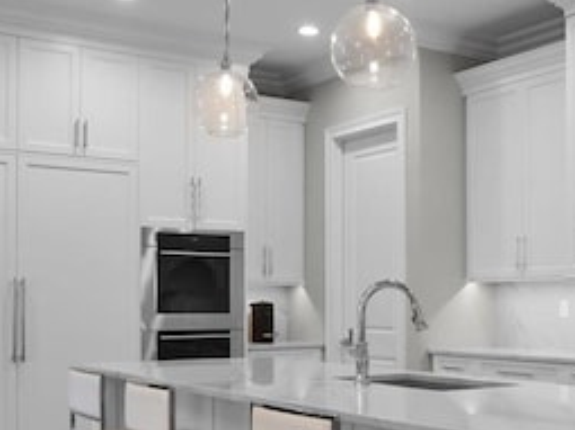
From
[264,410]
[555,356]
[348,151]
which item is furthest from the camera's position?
[348,151]

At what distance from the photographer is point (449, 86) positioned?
6.31 m

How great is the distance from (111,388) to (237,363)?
0.63 metres

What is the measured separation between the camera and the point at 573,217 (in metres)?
5.13

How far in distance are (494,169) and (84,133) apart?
2.61 meters

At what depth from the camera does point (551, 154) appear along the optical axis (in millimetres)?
5555

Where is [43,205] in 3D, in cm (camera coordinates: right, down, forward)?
(-146, -4, 601)

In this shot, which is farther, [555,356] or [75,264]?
[75,264]

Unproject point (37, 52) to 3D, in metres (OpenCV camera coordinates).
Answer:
(-1.50, -0.98, 6.12)

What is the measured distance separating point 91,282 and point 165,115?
122cm

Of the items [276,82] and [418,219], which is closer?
[418,219]

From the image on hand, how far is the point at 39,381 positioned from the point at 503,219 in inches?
120

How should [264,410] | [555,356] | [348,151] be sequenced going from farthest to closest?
[348,151], [555,356], [264,410]

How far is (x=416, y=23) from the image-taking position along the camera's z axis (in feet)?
19.8

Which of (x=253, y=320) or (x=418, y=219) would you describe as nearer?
(x=418, y=219)

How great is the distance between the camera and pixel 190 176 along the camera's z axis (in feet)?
21.3

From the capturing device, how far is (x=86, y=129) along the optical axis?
6200mm

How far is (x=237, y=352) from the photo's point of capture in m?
6.50

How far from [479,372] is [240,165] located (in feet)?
7.47

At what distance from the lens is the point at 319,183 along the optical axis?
7272 mm

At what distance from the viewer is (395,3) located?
5677mm

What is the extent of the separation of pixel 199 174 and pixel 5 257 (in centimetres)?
137

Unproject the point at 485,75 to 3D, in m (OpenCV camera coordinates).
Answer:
(1.30, -0.92, 6.09)
